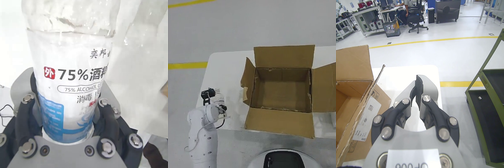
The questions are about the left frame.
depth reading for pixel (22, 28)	0.16 m
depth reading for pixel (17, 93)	0.09 m
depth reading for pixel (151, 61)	0.20 m
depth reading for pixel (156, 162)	0.95 m
